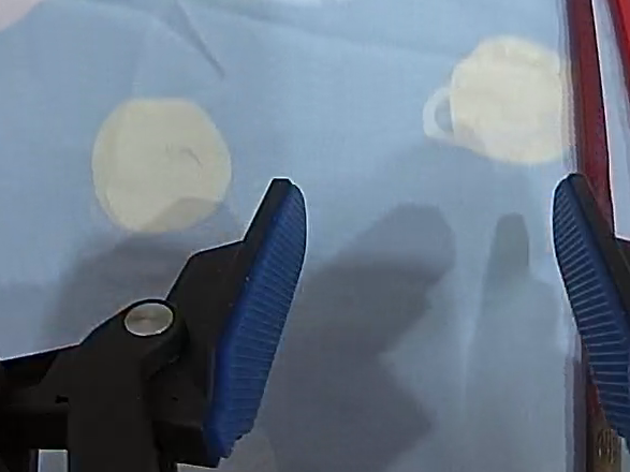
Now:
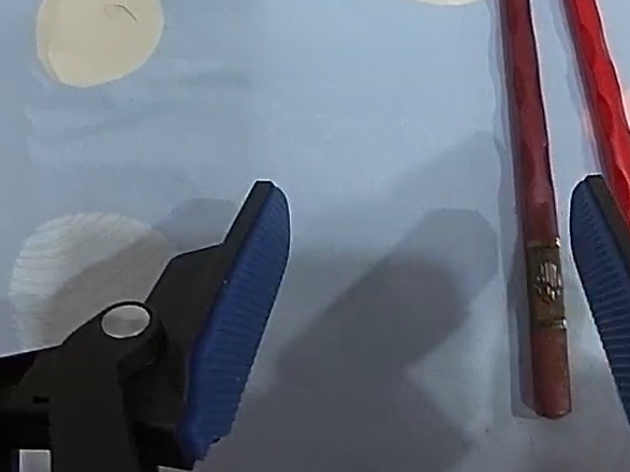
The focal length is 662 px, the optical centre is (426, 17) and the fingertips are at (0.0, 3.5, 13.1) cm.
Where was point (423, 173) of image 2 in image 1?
[490, 335]
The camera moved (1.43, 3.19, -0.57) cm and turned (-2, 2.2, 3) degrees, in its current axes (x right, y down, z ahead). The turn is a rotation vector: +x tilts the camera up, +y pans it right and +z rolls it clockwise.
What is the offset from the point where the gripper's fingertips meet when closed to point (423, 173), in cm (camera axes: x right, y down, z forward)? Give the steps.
Same point in image 1: (490, 335)
Lens distortion: too large to triangulate
Depth by eye ≈ 14.4 cm
Right of the camera = (x - centre x) · depth / focal length = (423 - 426) · 14.4 / 662 = -0.1 cm
Down from the camera = (y - centre y) · depth / focal length = (173 - 17) · 14.4 / 662 = 3.4 cm
Offset = (right, down, depth) - fingertips = (-0.1, 3.4, 14.4) - (0.0, 3.5, 13.1) = (-0.1, -0.1, 1.3) cm
Between the fingers? maybe
